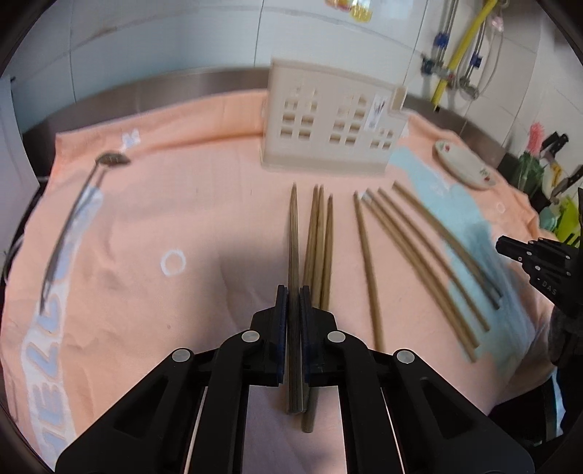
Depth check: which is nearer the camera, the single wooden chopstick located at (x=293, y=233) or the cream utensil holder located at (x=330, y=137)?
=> The single wooden chopstick
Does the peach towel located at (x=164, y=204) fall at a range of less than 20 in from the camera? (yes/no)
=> Yes
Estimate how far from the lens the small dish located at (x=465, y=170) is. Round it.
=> 17 in
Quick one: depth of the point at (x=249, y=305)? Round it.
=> 7 in
